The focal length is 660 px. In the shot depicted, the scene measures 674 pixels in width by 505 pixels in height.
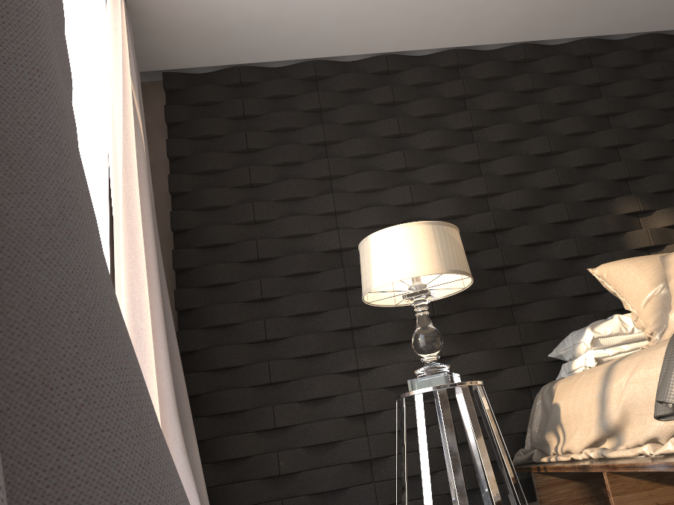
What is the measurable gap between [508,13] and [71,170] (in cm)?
337

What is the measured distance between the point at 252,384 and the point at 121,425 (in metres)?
2.73

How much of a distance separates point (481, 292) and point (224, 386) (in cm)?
129

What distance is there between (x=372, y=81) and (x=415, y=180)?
0.62 meters

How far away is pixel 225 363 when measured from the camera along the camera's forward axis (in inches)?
120

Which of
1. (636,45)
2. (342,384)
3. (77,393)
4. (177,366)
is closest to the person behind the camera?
(77,393)

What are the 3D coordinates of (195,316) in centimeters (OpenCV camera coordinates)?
(-65, 30, 316)

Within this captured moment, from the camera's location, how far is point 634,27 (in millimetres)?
3611

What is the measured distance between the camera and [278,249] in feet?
10.7

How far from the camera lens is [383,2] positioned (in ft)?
10.5

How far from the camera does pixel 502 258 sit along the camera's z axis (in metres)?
3.22

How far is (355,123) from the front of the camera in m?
3.49

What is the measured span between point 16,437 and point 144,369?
2.01 metres

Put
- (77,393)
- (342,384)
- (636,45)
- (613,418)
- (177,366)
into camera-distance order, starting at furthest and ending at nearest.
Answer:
(636,45) → (342,384) → (177,366) → (613,418) → (77,393)

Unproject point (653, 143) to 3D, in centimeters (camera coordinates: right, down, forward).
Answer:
(174, -60, 343)

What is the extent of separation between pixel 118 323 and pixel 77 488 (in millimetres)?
96

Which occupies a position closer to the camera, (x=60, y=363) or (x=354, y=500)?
(x=60, y=363)

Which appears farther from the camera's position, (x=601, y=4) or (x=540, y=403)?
(x=601, y=4)

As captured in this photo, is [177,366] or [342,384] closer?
[177,366]

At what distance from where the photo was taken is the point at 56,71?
452mm

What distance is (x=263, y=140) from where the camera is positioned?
135 inches

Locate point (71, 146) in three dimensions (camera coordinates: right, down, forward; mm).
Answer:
(-168, -68, 437)

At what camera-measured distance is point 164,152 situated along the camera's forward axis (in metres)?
3.49
